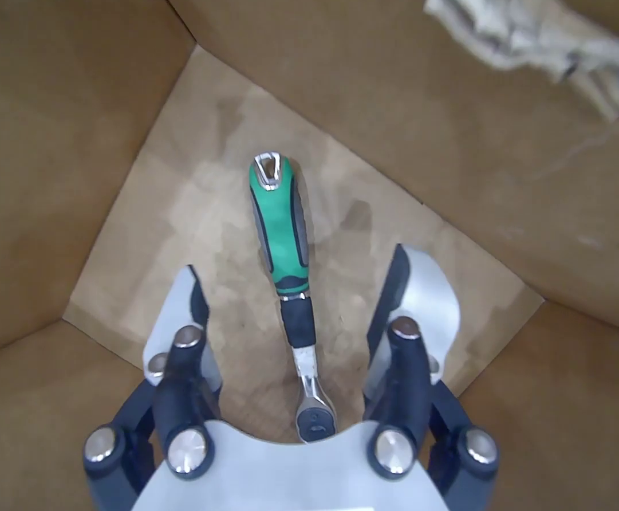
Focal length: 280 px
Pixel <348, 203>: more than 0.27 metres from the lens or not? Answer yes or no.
no

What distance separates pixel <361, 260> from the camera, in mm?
188 millimetres

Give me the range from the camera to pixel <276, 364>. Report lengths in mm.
206 millimetres

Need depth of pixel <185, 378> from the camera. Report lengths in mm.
74 millimetres

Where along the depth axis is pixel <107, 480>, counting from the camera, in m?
0.061 metres

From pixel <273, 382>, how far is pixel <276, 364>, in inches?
0.6 inches

